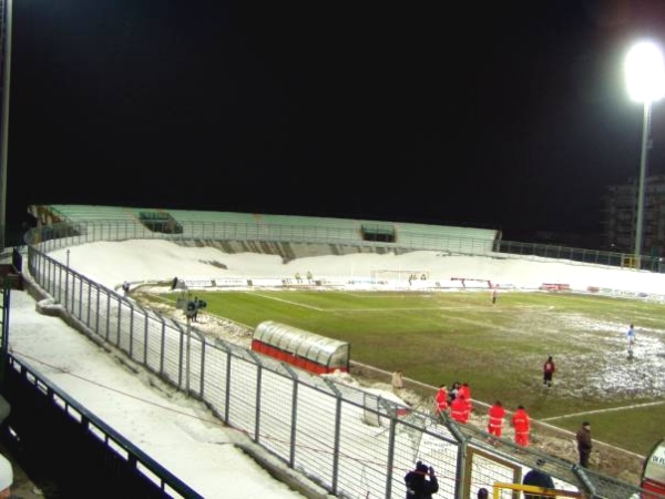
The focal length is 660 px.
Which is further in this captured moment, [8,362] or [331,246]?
[331,246]

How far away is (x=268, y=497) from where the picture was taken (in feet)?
36.5

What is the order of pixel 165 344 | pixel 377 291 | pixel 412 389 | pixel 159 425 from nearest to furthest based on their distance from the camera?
pixel 159 425 → pixel 165 344 → pixel 412 389 → pixel 377 291

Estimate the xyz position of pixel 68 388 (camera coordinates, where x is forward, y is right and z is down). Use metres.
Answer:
(16.11, -6.43, 3.39)

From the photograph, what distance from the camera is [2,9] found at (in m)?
32.6

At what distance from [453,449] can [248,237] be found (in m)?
59.6

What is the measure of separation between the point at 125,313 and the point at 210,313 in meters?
16.2

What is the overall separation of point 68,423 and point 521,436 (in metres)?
11.5

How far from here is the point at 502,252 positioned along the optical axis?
7669 centimetres

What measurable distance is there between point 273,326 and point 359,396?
10096 millimetres

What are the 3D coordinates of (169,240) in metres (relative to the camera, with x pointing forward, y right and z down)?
(65.31, -16.13, -0.93)

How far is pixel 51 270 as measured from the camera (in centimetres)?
3014

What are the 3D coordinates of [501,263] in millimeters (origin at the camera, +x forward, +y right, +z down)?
(70438, 17986, 1474)

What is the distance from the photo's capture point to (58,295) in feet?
85.3

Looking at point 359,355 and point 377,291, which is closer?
point 359,355

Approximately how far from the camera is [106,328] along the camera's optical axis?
2041 cm

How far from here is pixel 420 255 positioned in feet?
240

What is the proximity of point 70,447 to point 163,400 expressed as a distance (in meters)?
7.14

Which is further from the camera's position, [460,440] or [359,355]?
[359,355]

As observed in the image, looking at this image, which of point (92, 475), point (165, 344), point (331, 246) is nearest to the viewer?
point (92, 475)

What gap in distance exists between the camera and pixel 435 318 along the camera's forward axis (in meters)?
39.9

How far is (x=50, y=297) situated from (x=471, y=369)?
16780 mm

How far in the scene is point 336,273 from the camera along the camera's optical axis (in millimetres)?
68062
